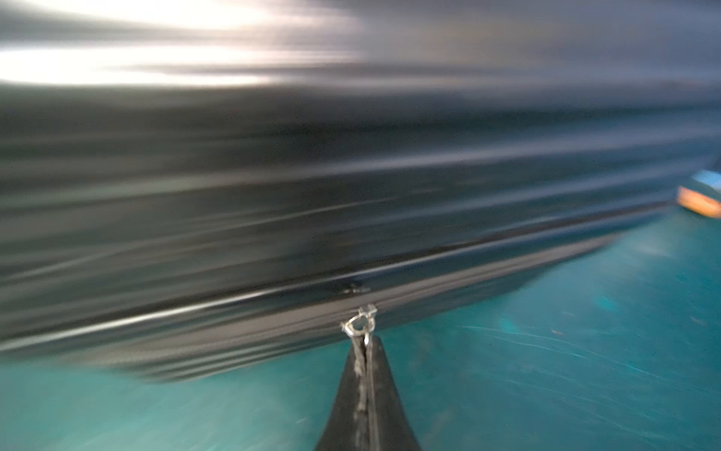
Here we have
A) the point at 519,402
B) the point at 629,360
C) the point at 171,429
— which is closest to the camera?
the point at 171,429

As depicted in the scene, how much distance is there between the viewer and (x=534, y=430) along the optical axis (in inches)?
7.33

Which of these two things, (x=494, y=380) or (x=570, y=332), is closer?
(x=494, y=380)

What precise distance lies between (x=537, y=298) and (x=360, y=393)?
0.26m

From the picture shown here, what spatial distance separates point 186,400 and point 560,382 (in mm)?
285

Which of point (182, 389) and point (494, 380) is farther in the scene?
point (494, 380)

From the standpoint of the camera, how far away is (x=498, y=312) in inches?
9.40

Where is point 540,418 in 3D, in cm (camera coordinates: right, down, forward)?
(14.0, 14.0, 19.2)

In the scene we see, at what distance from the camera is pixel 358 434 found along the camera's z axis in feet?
0.21

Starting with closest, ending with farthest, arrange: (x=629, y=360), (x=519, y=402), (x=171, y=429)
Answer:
(x=171, y=429) < (x=519, y=402) < (x=629, y=360)

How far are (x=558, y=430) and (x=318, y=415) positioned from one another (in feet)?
0.59

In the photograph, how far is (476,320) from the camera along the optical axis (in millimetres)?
231

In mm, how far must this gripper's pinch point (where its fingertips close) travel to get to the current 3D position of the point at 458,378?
148

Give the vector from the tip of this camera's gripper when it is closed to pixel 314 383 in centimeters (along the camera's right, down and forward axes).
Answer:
(-3.2, 6.1, 9.0)

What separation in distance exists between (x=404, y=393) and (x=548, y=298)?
17.7 centimetres

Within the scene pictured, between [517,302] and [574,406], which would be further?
[517,302]

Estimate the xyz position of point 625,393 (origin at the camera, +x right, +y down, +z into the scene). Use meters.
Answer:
(0.223, 0.134, 0.210)

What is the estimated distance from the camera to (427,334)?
21.8 cm

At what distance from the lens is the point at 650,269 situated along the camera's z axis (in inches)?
11.73

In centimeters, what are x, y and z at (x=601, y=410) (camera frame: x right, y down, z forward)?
(19.4, 14.1, 20.0)

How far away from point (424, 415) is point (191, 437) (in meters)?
0.15

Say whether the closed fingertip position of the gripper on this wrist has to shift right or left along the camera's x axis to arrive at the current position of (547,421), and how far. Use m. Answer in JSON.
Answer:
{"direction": "right", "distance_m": 0.144}

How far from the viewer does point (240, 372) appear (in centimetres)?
18.3

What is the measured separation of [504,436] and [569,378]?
0.08m

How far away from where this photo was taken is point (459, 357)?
8.25 inches

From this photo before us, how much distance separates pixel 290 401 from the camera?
0.18m
